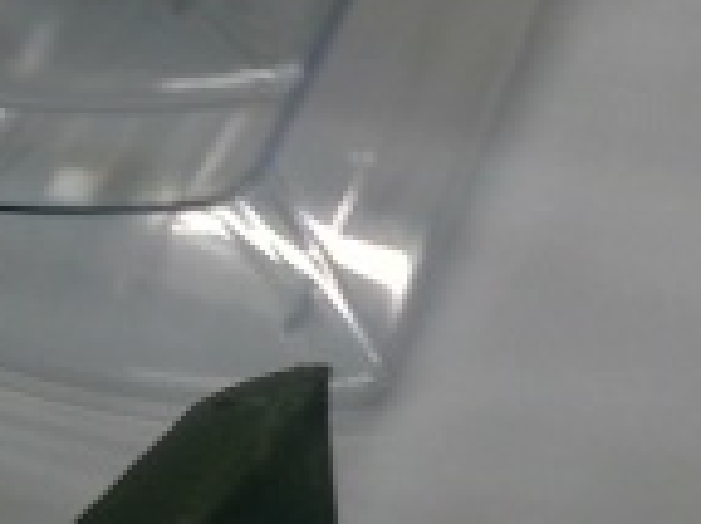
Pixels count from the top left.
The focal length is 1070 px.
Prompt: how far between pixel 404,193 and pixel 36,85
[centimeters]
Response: About 8.7 centimeters.

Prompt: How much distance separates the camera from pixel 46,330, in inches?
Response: About 8.0 inches.

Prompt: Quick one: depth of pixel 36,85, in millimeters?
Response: About 247 millimeters.

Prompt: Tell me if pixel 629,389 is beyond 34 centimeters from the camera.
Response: No.

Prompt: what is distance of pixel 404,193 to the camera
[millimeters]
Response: About 204 millimeters.

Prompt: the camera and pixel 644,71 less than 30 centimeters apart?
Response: Yes.

